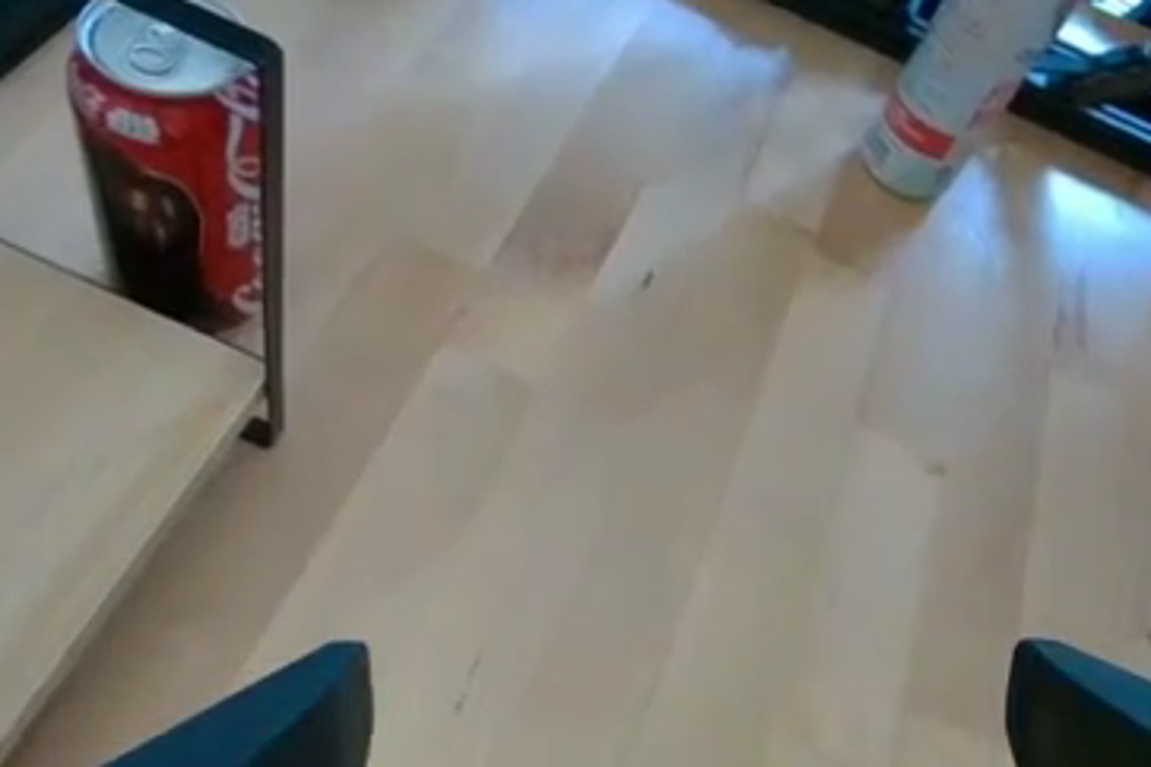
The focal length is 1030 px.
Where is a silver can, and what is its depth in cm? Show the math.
Location: (914, 156)
Edge pixels: (939, 11), (1025, 72)
Size in pixels = √((1025 - 939)² + (72 - 11)²) = 105 px
Real size ≈ 5.2 cm
Depth = focal length · real size / size in pixels = 1030 · 5.2 / 105 = 51.0 cm
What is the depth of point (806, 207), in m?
0.56
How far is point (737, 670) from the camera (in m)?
0.41
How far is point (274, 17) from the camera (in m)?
0.54
